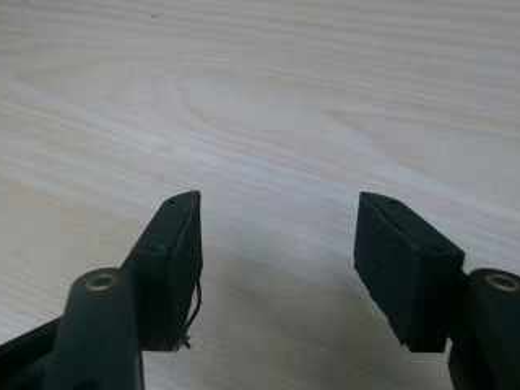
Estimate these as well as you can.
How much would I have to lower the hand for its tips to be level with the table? Approximately 16 millimeters
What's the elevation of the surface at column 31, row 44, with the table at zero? Approximately 0 millimeters
